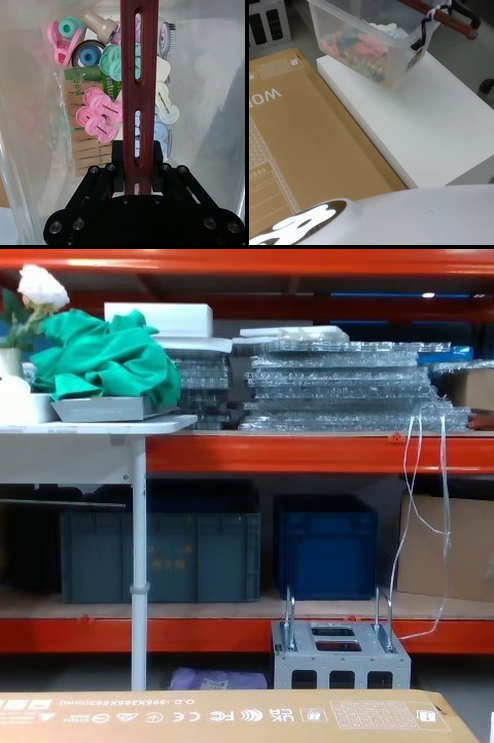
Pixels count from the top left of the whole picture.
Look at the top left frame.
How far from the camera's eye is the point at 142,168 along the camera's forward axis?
155mm

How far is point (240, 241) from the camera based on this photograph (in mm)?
101

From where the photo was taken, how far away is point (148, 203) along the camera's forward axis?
12.1cm

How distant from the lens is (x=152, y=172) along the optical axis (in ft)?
0.514

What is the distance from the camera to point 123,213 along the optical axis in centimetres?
11.5

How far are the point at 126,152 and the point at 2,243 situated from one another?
91.7 centimetres

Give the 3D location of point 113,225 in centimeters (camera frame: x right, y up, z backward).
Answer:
(-0.4, -5.1, -10.9)

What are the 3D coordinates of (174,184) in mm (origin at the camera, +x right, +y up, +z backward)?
(34, -40, -145)

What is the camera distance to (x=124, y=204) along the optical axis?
12.1 cm

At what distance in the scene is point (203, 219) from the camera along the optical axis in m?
0.111

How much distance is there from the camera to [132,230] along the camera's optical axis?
0.106 meters
